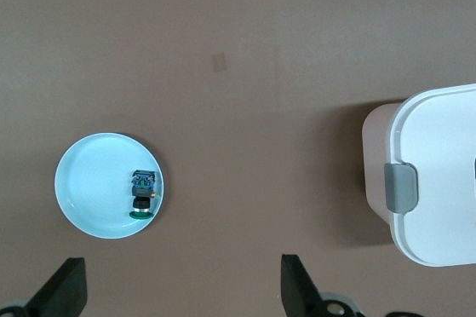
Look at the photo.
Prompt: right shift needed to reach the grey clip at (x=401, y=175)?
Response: yes

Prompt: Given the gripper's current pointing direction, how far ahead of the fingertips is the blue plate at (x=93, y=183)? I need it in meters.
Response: 0.401 m

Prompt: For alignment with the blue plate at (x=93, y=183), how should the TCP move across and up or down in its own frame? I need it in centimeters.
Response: 18.5 cm to the left, 5.4 cm down

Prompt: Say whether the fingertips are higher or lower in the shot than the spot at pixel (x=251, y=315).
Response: higher

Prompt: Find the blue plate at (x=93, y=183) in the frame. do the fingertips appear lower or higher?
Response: lower

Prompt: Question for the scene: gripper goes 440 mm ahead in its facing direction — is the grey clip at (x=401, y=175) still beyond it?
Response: no

